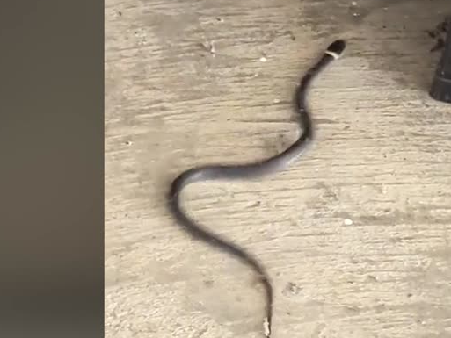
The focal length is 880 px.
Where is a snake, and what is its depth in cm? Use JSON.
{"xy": [254, 175], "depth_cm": 53.5}
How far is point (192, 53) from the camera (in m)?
0.536
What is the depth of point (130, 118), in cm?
53.9
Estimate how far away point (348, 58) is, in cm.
53.5
